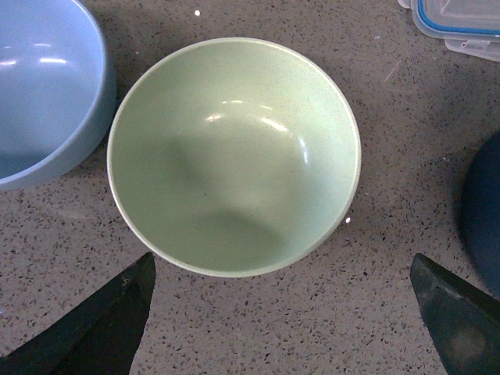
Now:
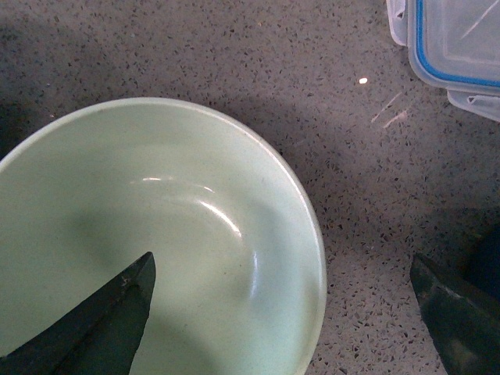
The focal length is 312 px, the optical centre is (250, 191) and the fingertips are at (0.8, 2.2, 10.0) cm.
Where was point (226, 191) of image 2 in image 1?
[283, 109]
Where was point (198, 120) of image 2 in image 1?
[261, 52]
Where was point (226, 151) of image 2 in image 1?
[282, 75]
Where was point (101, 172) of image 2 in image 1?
[189, 100]
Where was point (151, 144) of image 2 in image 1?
[226, 75]
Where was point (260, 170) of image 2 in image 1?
[310, 88]
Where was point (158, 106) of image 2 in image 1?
[232, 43]
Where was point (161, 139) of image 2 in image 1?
[233, 70]
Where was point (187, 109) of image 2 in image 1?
[253, 43]
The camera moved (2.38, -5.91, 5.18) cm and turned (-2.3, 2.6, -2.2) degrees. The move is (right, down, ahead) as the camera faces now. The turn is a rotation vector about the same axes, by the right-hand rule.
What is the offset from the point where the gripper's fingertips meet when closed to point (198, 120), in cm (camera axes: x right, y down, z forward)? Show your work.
In image 1: (261, 52)
Lens distortion: small
With the camera's turn undone = (261, 52) rotated by (2.3, -2.6, 2.2) degrees = (253, 37)
Disparity in y = 37 - 120 = -83 px
Pixels from centre = 37 - 191 = -154 px
Depth = (focal length · move down - pixels from centre · move ahead) / disparity = (312 · (-5.91) - (-154) · 5.18) / (-83) = (-1843.92 - (-797.72)) / (-83) = -1046.2 / (-83) = 12.6 cm
Right of the camera = (x - centre x) · depth / focal length = (198 - 250) · 12.6 / 312 = -2.1 cm
Down from the camera = (y - centre y) · depth / focal length = (120 - 191) · 12.6 / 312 = -2.9 cm
Offset = (right, down, depth) - fingertips = (-2.1, -2.9, 12.6) - (0.8, 2.2, 10.0) = (-2.9, -5.1, 2.6) cm
Would the fingertips close on that exact spot? no
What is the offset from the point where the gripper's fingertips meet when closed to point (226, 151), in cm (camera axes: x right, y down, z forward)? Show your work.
In image 1: (282, 75)
Lens distortion: small
With the camera's turn undone = (282, 75) rotated by (2.3, -2.6, 2.2) degrees = (273, 62)
Disparity in y = 62 - 151 = -89 px
Pixels from centre = 62 - 191 = -129 px
Depth = (focal length · move down - pixels from centre · move ahead) / disparity = (312 · (-5.91) - (-129) · 5.18) / (-89) = (-1843.92 - (-668.22)) / (-89) = -1175.7 / (-89) = 13.2 cm
Right of the camera = (x - centre x) · depth / focal length = (226 - 250) · 13.2 / 312 = -1.0 cm
Down from the camera = (y - centre y) · depth / focal length = (151 - 191) · 13.2 / 312 = -1.7 cm
Offset = (right, down, depth) - fingertips = (-1.0, -1.7, 13.2) - (0.8, 2.2, 10.0) = (-1.8, -3.9, 3.2) cm
Would the fingertips close on that exact spot? no
